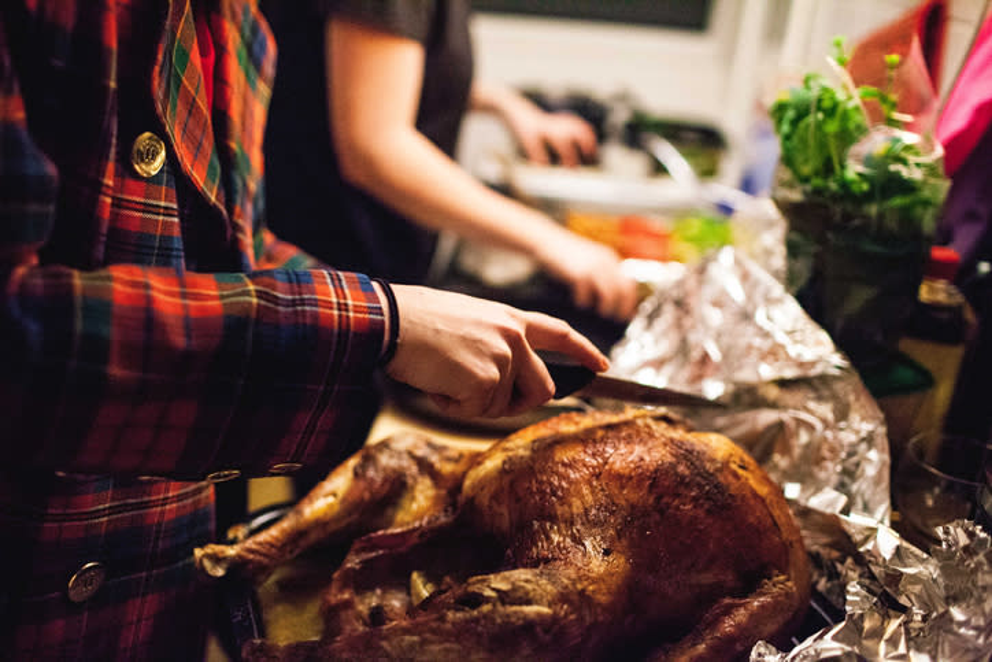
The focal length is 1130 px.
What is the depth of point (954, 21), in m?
1.287
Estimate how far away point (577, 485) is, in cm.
101.2
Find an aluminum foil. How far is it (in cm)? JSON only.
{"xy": [763, 378], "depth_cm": 116.7}
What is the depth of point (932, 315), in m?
1.176
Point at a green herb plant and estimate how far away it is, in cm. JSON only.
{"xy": [859, 156], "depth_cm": 113.3}
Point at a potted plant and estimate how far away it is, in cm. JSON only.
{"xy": [854, 206], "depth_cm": 114.0}
